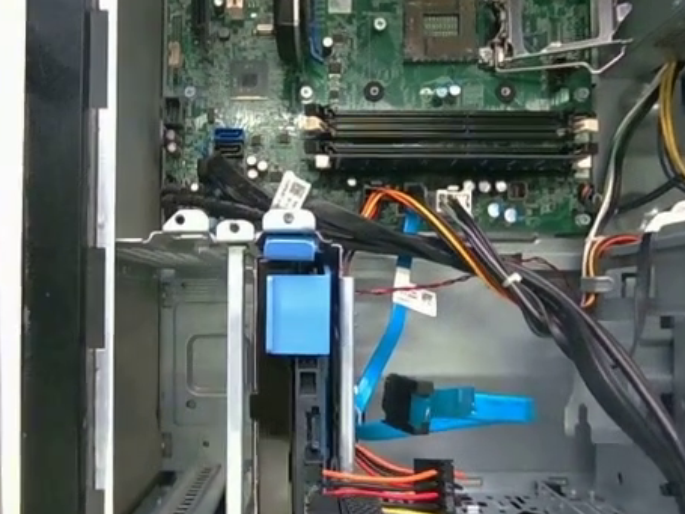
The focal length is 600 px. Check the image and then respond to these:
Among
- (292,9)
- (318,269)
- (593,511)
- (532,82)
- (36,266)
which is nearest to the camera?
(36,266)

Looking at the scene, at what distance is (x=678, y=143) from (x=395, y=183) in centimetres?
17.3

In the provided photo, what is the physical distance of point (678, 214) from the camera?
27.4 centimetres

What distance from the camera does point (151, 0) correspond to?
32.4 centimetres

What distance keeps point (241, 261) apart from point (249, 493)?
0.260ft

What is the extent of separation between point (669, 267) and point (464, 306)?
114 mm

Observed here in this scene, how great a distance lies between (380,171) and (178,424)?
188 millimetres

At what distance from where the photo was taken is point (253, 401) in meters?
0.199

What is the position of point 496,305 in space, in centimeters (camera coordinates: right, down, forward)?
(9.1, 2.9, 36.3)

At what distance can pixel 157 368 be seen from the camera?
0.338m

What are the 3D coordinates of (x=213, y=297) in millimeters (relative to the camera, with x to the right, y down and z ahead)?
(-77, 24, 350)

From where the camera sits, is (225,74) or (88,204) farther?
(225,74)

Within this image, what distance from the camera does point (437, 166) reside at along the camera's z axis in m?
0.331

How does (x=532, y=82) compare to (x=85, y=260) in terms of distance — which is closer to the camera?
(x=85, y=260)

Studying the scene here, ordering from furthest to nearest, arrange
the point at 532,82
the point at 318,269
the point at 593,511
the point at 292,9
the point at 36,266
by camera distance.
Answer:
1. the point at 532,82
2. the point at 593,511
3. the point at 292,9
4. the point at 318,269
5. the point at 36,266

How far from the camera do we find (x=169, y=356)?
1.133ft

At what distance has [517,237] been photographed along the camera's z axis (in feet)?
1.166

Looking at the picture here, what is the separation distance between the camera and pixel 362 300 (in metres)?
0.354

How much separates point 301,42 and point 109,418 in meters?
0.208

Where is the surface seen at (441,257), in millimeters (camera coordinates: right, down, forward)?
(48, 0, 294)

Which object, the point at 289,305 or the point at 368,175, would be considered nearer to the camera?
the point at 289,305

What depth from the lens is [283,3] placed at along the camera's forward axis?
282mm

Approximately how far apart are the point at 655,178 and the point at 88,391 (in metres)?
0.334
